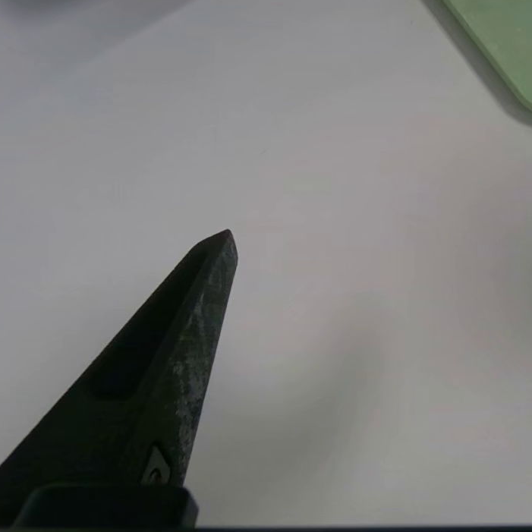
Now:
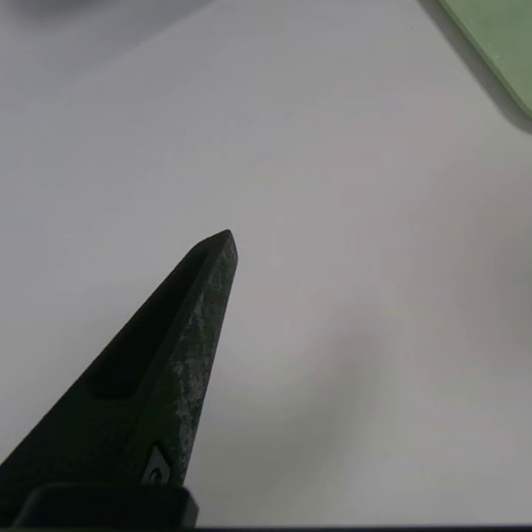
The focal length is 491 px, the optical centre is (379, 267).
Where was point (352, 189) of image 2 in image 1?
[349, 184]
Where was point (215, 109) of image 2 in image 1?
[209, 104]
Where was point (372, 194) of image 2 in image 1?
[369, 189]
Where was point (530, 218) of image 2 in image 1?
[529, 213]
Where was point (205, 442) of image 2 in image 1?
[204, 441]
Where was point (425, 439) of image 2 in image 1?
[425, 436]
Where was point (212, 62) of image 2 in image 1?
[206, 56]
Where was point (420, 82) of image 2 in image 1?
[417, 75]
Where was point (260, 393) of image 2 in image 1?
[259, 391]
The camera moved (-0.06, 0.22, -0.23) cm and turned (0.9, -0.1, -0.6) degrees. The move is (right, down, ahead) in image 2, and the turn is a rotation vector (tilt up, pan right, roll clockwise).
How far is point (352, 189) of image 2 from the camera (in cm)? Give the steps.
Same point in image 1: (349, 184)
Lens distortion: small
Without the rotation = (349, 184) rotated by (-0.9, 0.1, 0.6) degrees = (351, 192)
Shift in y = 192 - 189 = 3 px, too small to triangulate
Estimated depth ≈ 29.4 cm
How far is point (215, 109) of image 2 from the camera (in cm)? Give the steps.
Same point in image 1: (209, 104)
Lens distortion: small
Without the rotation = (209, 104) rotated by (-0.9, 0.1, 0.6) degrees = (212, 111)
Shift in x = 212 - 215 = -3 px, too small to triangulate
Estimated depth ≈ 31.9 cm
